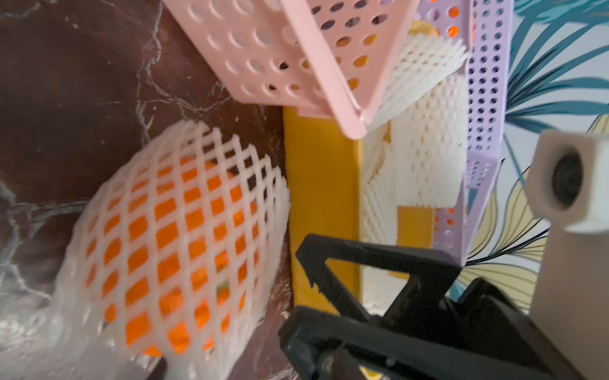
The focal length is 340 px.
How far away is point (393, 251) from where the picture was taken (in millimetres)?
180

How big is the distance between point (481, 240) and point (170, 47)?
2.369ft

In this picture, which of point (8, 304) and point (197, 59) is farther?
point (197, 59)

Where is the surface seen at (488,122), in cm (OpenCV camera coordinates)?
(28.0, -10.1, 57.4)

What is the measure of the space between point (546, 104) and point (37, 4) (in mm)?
810

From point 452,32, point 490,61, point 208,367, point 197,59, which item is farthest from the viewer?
point 490,61

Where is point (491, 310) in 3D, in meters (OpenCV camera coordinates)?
(0.076, 0.047, 0.158)

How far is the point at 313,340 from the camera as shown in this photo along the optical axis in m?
0.117

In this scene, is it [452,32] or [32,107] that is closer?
[32,107]

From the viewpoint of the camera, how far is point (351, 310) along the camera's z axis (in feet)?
0.615

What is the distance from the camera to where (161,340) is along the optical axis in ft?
0.314

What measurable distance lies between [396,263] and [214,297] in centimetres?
10.6

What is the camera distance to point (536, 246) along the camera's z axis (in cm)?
68.8

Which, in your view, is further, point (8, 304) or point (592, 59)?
point (592, 59)

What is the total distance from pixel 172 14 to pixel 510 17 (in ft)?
1.641

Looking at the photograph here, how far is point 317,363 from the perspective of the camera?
0.388ft

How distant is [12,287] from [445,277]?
0.624ft

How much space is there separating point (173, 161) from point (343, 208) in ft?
0.393

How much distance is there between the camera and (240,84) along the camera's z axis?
0.570 feet

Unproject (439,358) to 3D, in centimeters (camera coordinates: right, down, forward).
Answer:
(3.9, 4.7, 11.1)

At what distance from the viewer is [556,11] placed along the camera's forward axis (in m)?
0.714

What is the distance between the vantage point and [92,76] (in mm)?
128

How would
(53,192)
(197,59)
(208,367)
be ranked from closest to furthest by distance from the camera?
1. (208,367)
2. (53,192)
3. (197,59)
